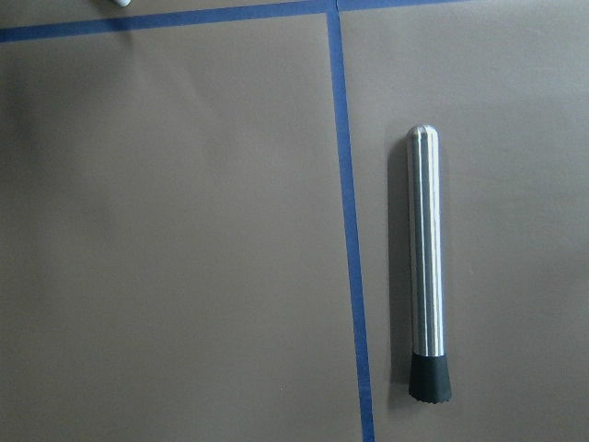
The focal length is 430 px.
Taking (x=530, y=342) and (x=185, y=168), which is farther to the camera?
(x=530, y=342)

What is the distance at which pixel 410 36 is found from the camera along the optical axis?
325 mm

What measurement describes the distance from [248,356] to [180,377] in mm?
57

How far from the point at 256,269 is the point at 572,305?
0.259 meters

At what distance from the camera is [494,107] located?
332mm

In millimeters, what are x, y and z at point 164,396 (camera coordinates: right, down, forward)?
(-105, 139, 343)

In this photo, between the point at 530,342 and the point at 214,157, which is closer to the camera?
the point at 214,157

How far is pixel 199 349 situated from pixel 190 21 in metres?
0.252

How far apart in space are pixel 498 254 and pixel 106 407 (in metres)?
0.337

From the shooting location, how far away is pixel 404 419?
35.1 cm

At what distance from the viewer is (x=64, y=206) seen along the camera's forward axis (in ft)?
1.074

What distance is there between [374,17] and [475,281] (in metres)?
0.220

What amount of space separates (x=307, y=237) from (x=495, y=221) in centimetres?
15.0

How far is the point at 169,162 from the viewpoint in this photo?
0.327 meters

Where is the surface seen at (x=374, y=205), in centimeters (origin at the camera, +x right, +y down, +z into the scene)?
(6.2, -1.4, 33.5)

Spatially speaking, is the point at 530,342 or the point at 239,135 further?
the point at 530,342

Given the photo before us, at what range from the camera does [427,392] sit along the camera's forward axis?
0.330 meters

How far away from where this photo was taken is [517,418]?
355mm

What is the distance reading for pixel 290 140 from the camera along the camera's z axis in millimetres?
329

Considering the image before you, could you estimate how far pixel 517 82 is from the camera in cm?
33.1

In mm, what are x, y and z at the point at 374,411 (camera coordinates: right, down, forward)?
(65, 153, 350)
